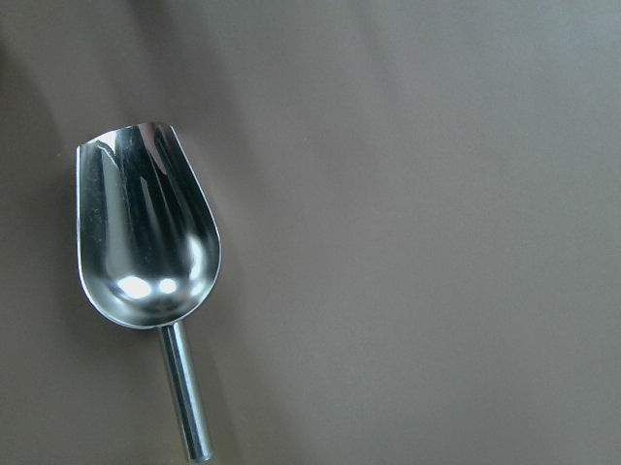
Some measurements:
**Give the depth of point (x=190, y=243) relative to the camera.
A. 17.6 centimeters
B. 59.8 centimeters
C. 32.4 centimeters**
C

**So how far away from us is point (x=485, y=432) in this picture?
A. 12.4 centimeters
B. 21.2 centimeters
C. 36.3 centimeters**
C

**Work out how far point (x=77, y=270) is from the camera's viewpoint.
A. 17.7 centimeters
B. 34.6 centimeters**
B

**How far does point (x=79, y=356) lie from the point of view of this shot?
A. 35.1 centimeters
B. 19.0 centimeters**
A

